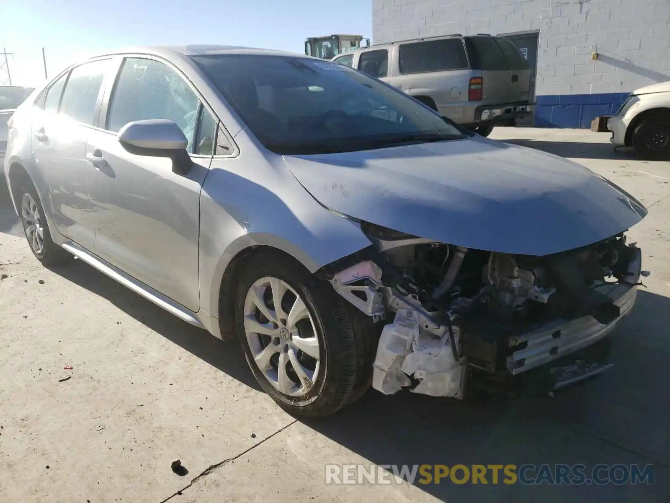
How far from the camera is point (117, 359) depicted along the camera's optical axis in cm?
333

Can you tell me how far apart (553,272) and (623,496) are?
3.00 ft

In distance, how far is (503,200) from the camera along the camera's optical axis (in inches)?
90.3

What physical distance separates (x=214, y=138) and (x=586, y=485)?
7.54ft

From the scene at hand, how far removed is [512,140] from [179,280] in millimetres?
11264

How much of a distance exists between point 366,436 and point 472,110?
8.88 meters

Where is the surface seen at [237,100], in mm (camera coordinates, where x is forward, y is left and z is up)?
(2891, 506, 778)

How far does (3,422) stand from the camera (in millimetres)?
2748

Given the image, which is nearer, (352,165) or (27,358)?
(352,165)

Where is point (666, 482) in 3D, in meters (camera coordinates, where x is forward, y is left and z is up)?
(2.26, -1.34, -0.93)

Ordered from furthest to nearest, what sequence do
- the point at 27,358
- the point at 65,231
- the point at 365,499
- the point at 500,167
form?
the point at 65,231
the point at 27,358
the point at 500,167
the point at 365,499

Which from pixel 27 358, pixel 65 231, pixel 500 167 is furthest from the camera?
pixel 65 231

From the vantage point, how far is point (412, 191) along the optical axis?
2301mm

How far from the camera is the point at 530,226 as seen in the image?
2.20 metres

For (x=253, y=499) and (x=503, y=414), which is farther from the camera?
(x=503, y=414)

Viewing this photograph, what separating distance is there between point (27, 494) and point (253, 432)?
0.95 meters

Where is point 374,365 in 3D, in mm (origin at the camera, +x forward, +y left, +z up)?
(2330, -165, -474)

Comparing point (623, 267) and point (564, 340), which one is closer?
point (564, 340)

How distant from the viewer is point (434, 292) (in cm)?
240

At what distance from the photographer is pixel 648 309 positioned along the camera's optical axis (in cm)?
377

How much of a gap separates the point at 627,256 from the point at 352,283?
5.06ft

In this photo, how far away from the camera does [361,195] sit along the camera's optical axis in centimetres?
231

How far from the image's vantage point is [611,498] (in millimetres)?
2195
